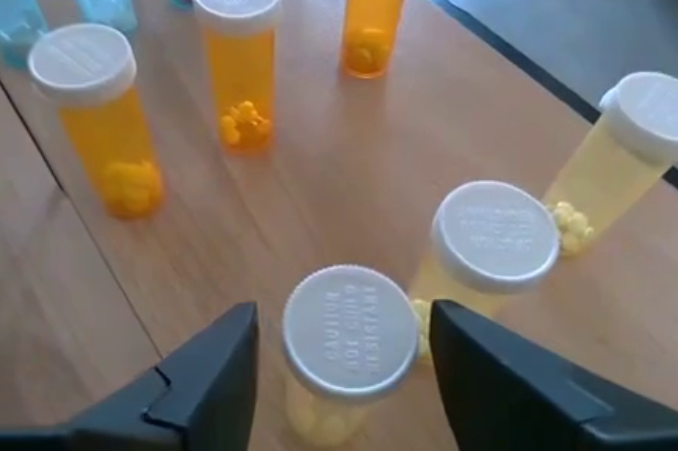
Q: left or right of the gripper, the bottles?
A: Left
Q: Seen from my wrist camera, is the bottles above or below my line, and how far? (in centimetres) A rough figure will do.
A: 5 centimeters up
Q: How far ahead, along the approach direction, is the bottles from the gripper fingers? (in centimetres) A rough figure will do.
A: 7 centimeters
